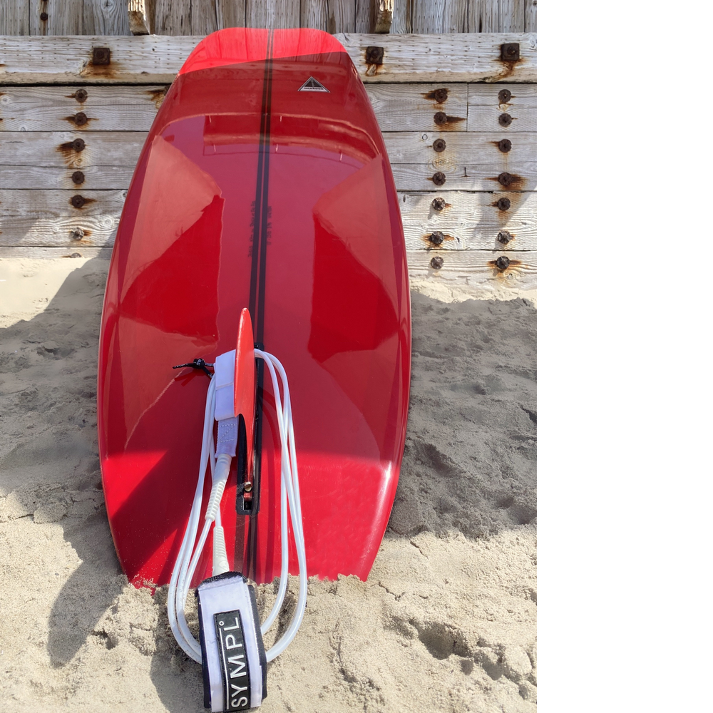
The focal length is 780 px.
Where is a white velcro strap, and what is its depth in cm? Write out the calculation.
Pixel: (224, 386)
Edge pixels: (222, 420), (226, 351)
Apparent size = sqrt((226 - 222)^2 + (420 - 351)^2) = 69 px
Real size ≈ 11.0 cm
Depth = focal length * real size / apparent size = 780 * 11.0 / 69 = 124.3 cm
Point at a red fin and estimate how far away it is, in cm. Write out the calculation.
Pixel: (245, 383)
Edge pixels: (244, 307), (248, 498)
Apparent size = sqrt((248 - 244)^2 + (498 - 307)^2) = 191 px
Real size ≈ 27.8 cm
Depth = focal length * real size / apparent size = 780 * 27.8 / 191 = 113.5 cm
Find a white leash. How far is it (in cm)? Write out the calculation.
Pixel: (213, 514)
Edge pixels: (200, 662), (262, 351)
Apparent size = sqrt((262 - 200)^2 + (662 - 351)^2) = 317 px
Real size ≈ 46.0 cm
Depth = focal length * real size / apparent size = 780 * 46.0 / 317 = 113.2 cm
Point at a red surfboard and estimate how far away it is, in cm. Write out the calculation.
Pixel: (303, 285)
Edge pixels: (247, 572), (273, 33)
Apparent size = sqrt((273 - 247)^2 + (572 - 33)^2) = 540 px
Real size ≈ 104.1 cm
Depth = focal length * real size / apparent size = 780 * 104.1 / 540 = 150.4 cm
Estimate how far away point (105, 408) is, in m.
1.398
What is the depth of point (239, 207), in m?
1.590
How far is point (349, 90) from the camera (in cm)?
181.3
